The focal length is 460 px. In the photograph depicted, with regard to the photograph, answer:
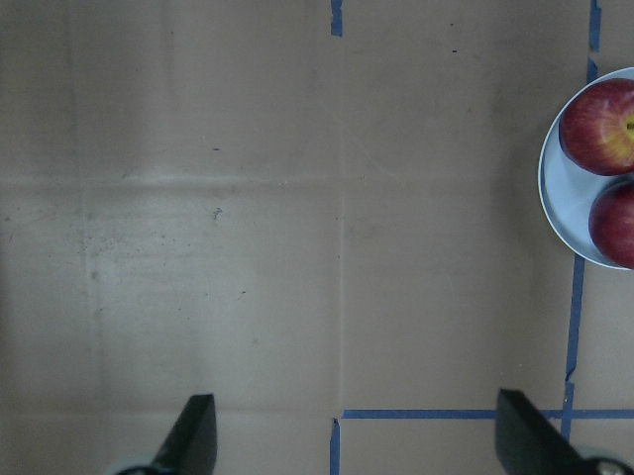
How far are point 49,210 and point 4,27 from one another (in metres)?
0.173

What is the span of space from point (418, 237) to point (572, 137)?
6.07 inches

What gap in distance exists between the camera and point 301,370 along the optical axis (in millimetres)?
466

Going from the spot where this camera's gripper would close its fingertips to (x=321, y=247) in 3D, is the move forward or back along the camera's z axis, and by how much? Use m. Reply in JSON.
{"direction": "forward", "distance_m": 0.286}

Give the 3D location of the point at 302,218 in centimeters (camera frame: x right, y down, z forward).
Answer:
(-1.5, -2.0, 44.3)

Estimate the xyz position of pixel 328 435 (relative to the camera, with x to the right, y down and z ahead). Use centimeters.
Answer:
(1.0, 20.4, 47.6)

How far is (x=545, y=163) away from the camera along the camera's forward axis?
421 mm

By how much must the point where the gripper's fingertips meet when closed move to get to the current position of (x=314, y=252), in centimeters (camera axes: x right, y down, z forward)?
(-1.6, -4.4, 28.7)

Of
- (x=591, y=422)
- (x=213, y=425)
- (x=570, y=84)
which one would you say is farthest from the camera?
(x=591, y=422)

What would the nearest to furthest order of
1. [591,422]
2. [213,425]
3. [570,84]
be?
[213,425], [570,84], [591,422]

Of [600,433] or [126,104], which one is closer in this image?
[126,104]

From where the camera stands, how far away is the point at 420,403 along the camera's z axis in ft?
1.537

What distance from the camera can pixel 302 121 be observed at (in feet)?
1.410

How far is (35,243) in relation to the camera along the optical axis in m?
0.452

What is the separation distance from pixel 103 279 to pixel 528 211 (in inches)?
16.48

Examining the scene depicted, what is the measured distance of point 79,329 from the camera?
46.3cm

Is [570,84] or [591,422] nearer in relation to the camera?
[570,84]

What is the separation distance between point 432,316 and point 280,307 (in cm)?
15.0

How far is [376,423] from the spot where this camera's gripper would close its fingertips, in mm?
342

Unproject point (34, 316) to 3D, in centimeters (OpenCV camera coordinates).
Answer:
(-28.7, 7.8, 46.2)

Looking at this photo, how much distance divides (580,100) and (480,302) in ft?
0.654

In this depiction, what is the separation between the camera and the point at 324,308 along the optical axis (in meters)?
0.456

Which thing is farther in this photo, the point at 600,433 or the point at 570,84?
the point at 600,433

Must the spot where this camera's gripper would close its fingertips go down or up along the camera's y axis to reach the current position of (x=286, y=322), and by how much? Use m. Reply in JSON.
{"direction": "down", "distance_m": 0.025}

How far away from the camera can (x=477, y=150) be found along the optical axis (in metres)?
0.430

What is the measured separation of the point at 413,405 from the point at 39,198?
1.392 feet

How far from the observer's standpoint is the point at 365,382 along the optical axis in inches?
18.36
